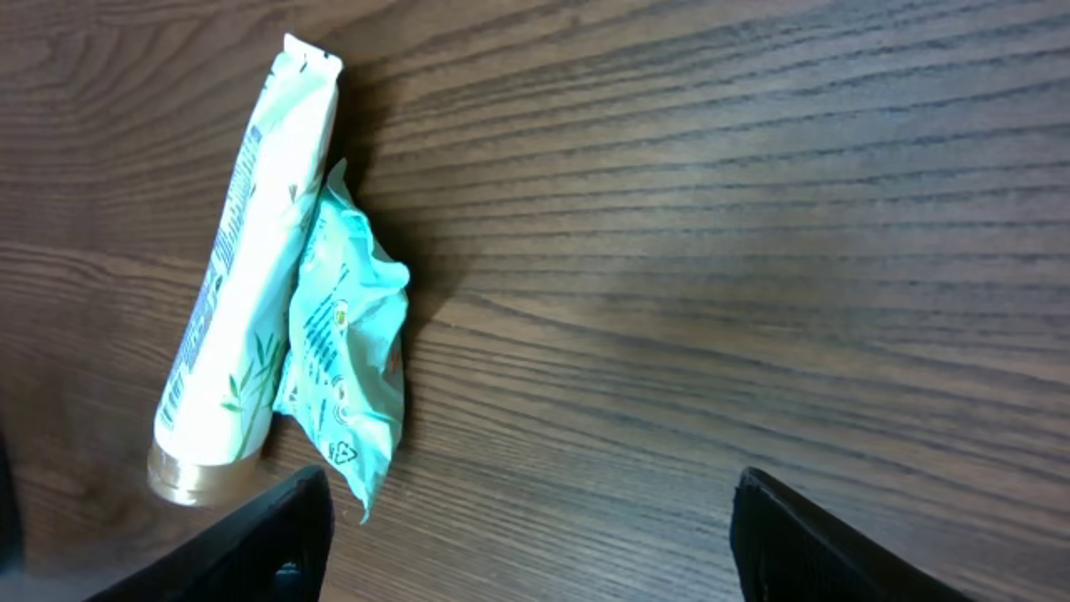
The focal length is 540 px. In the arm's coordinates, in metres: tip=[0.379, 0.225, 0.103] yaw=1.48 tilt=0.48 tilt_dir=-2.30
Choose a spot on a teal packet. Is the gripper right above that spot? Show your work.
Teal packet: at (340, 393)
Where the gripper would land: (647, 354)
Error right in the picture ≈ -0.111 m
Error up in the picture ≈ -0.019 m
Picture right, in the arm's axes = (cos(yaw), sin(yaw)) = (cos(1.48), sin(1.48)) = (0.091, 0.996)
Picture up, in the arm's axes = (-sin(yaw), cos(yaw)) = (-0.996, 0.091)
Move = error right × picture right + error up × picture up = -0.111 × (0.091, 0.996) + (-0.019) × (-0.996, 0.091) = (0.009, -0.112) m
Target = tip + move = (0.379, 0.225) + (0.009, -0.112) = (0.388, 0.113) m
Length of the move = √(0.009² + (-0.112)²) = 0.112 m
Lined up (within 0.02 m)? 0.112 ≥ 0.02, so no
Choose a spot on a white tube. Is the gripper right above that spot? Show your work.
White tube: at (213, 412)
Where the gripper would land: (647, 354)
Error right in the picture ≈ -0.176 m
Error up in the picture ≈ -0.034 m
Picture right, in the arm's axes = (cos(yaw), sin(yaw)) = (cos(1.48), sin(1.48)) = (0.091, 0.996)
Picture up, in the arm's axes = (-sin(yaw), cos(yaw)) = (-0.996, 0.091)
Move = error right × picture right + error up × picture up = -0.176 × (0.091, 0.996) + (-0.034) × (-0.996, 0.091) = (0.018, -0.178) m
Target = tip + move = (0.379, 0.225) + (0.018, -0.178) = (0.397, 0.047) m
Length of the move = √(0.018² + (-0.178)²) = 0.179 m
Lined up (within 0.02 m)? 0.179 ≥ 0.02, so no
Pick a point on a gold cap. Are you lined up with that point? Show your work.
Gold cap: at (188, 484)
Where the gripper would land: (647, 354)
Error right in the picture ≈ -0.197 m
Error up in the picture ≈ -0.071 m
Picture right, in the arm's axes = (cos(yaw), sin(yaw)) = (cos(1.48), sin(1.48)) = (0.091, 0.996)
Picture up, in the arm's axes = (-sin(yaw), cos(yaw)) = (-0.996, 0.091)
Move = error right × picture right + error up × picture up = -0.197 × (0.091, 0.996) + (-0.071) × (-0.996, 0.091) = (0.053, -0.203) m
Target = tip + move = (0.379, 0.225) + (0.053, -0.203) = (0.432, 0.022) m
Length of the move = √(0.053² + (-0.203)²) = 0.210 m
Lined up (within 0.02 m)? 0.210 ≥ 0.02, so no
